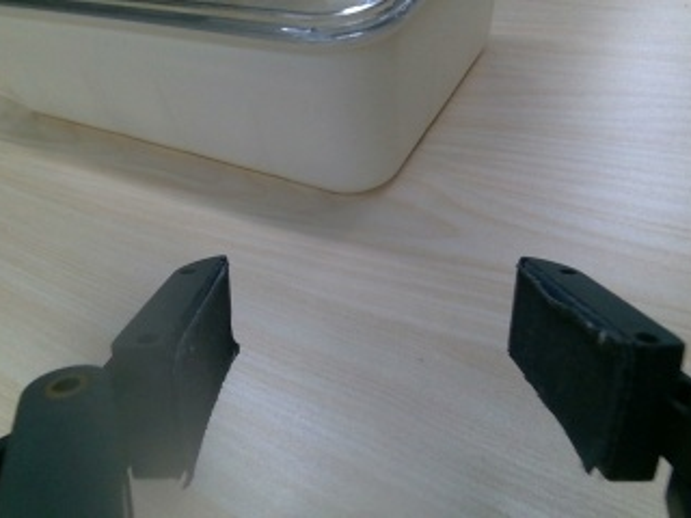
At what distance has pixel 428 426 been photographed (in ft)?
0.477

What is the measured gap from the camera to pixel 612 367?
70 millimetres

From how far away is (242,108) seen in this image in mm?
205

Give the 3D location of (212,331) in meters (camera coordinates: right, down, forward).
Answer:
(-0.024, 0.013, 0.085)

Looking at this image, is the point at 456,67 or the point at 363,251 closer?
the point at 363,251

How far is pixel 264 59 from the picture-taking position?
0.585 ft

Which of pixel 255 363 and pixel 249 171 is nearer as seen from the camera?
pixel 255 363

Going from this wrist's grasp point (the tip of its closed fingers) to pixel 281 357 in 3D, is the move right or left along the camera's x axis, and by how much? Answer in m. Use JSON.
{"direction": "left", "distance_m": 0.028}

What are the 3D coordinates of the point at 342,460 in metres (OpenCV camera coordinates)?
(-0.001, 0.061, 0.141)

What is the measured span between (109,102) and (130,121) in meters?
0.015

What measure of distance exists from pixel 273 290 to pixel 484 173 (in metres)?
0.114

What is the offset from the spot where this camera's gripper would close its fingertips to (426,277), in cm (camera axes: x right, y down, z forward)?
(2.7, 0.1, 7.3)

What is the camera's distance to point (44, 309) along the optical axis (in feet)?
0.638

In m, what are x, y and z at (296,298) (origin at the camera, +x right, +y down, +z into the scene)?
(-0.019, 0.016, 0.184)

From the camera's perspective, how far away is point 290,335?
173mm

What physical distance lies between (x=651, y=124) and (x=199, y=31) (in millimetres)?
216

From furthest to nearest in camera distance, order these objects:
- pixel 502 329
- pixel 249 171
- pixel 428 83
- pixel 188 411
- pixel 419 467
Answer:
pixel 249 171
pixel 428 83
pixel 502 329
pixel 419 467
pixel 188 411

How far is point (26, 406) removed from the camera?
0.059 metres

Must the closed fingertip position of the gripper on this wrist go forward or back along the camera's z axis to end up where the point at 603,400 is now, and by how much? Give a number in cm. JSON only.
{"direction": "back", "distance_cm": 4.0}

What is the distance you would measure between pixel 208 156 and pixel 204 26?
0.082 m

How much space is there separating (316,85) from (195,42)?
5.6 cm

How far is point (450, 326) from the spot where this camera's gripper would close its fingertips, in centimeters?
6.7

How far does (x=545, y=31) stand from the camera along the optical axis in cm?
31.7

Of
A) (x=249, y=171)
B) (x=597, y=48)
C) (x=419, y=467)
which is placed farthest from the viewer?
(x=597, y=48)

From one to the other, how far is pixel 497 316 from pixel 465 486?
2.40 inches

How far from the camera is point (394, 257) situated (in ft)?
0.636

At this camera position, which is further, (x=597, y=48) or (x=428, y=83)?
(x=597, y=48)
